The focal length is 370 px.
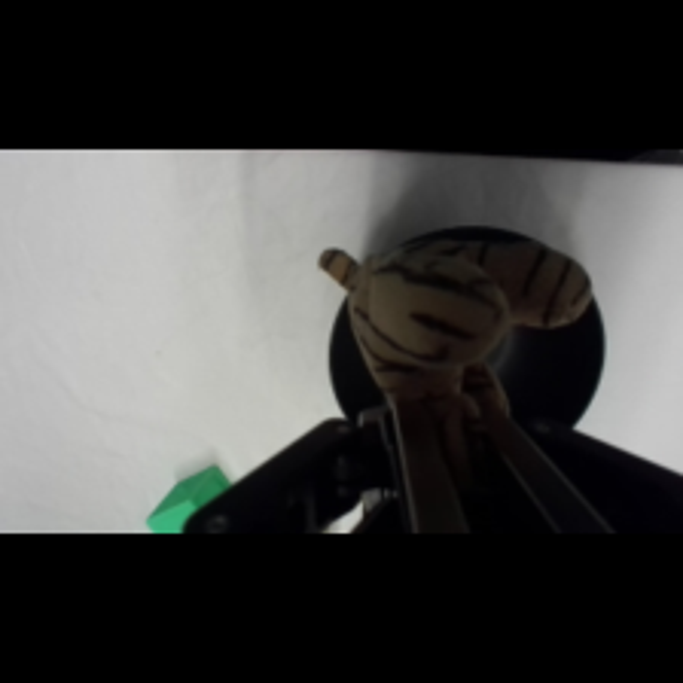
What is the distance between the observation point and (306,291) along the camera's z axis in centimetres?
30.2

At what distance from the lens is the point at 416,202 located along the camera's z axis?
271 mm

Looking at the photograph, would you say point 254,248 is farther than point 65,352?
No

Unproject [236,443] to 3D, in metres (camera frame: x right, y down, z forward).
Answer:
(-0.103, 0.095, 0.356)

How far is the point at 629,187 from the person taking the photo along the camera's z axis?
9.85 inches

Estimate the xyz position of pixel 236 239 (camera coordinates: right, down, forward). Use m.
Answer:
(-0.086, -0.087, 0.298)

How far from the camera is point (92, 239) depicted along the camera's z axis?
315mm

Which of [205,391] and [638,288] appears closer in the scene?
[638,288]

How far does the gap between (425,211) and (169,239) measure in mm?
208

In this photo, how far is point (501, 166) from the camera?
25.7 cm

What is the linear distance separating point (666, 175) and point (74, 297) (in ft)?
1.546

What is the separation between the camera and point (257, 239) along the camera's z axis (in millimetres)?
295

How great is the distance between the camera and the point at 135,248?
0.312m

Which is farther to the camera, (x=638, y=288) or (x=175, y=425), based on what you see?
(x=175, y=425)

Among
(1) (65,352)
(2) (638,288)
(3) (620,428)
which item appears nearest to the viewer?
(2) (638,288)

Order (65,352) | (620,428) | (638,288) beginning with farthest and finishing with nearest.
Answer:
(65,352) → (620,428) → (638,288)

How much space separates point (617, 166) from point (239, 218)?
0.888 feet

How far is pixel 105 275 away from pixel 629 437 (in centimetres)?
46.5

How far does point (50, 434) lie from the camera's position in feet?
1.260

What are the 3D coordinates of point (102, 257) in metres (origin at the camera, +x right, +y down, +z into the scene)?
(-0.208, -0.077, 0.319)

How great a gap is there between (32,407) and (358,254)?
0.367 metres

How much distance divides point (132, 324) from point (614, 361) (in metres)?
0.405

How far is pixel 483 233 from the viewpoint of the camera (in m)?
0.224
